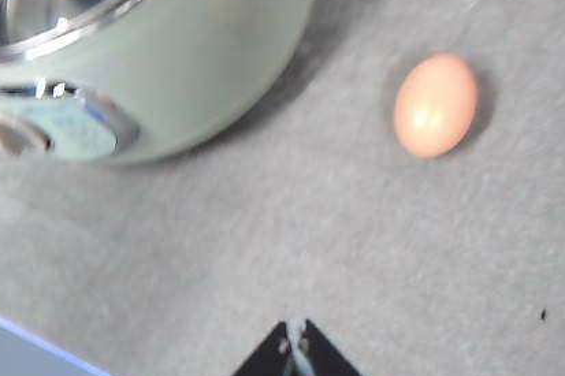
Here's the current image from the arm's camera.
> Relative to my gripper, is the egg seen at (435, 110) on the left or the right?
right
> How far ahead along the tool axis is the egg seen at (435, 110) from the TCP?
8.5in
